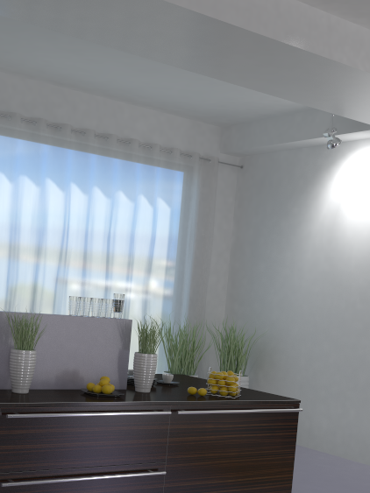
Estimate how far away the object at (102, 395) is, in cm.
461.3
